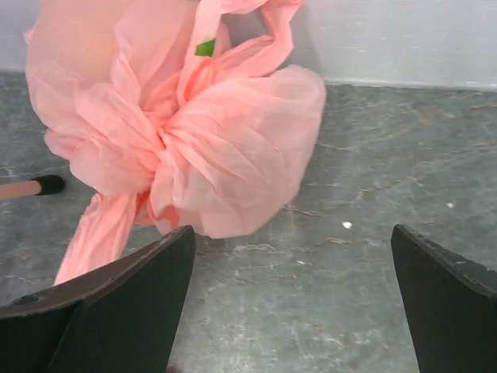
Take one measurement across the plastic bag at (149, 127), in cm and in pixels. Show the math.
True size ≈ 16.9 cm
Endpoints: (46, 142), (324, 103)
Size in the image = √((324 − 46)² + (142 − 103)²) = 281 px
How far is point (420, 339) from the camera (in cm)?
11.7
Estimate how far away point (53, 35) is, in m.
0.193
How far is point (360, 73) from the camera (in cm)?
34.8
